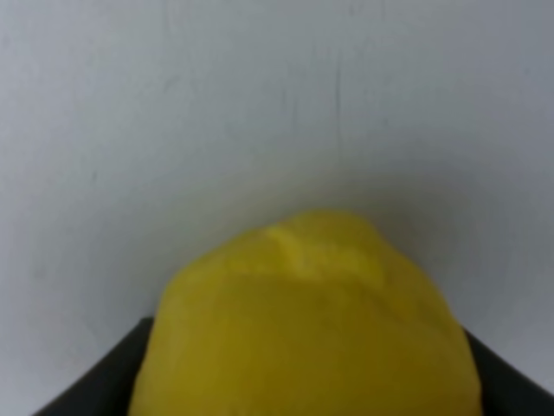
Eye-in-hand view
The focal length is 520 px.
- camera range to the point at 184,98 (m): 0.10
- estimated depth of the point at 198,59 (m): 0.09
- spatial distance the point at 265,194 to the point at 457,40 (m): 0.05
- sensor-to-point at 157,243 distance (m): 0.11
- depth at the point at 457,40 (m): 0.10
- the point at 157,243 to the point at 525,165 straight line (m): 0.08
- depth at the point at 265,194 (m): 0.11
